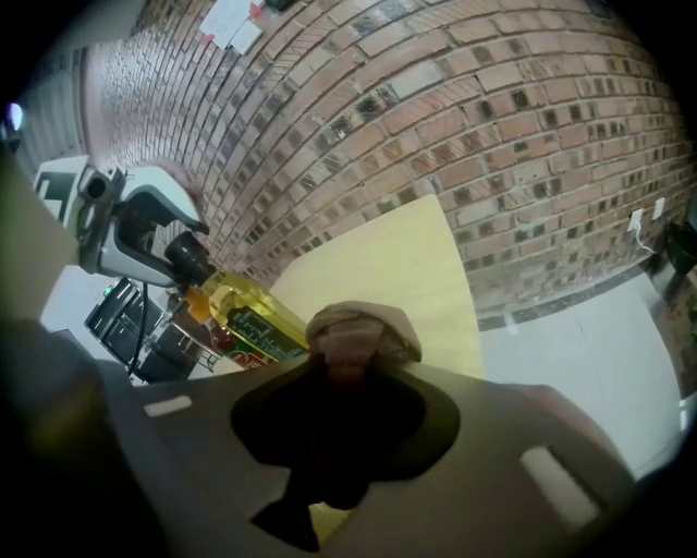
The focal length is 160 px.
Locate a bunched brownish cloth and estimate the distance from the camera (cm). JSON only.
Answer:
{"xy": [358, 326], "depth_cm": 9.1}

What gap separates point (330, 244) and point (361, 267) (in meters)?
0.258

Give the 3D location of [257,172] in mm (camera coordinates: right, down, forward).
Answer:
(-310, -339, 465)

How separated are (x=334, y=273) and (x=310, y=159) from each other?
33.1 cm

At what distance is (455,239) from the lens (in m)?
0.449

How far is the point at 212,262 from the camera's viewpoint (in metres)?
0.986

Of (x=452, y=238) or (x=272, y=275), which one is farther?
(x=272, y=275)

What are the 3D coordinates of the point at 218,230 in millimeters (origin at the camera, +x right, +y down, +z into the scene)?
(-701, -226, 732)

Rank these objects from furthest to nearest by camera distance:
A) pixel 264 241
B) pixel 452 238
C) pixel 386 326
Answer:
pixel 264 241, pixel 452 238, pixel 386 326

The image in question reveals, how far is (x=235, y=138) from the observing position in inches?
15.24

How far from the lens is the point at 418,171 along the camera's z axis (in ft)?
1.174

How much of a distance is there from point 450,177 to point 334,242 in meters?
0.384

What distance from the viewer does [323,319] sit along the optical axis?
98 millimetres

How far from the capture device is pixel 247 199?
554 millimetres

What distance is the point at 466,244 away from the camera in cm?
44.7

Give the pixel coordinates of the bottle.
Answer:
(245, 317)

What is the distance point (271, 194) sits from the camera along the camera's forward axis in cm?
51.5

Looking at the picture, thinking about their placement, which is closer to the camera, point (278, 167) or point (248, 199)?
point (278, 167)

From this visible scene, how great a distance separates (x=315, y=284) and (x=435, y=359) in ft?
1.013
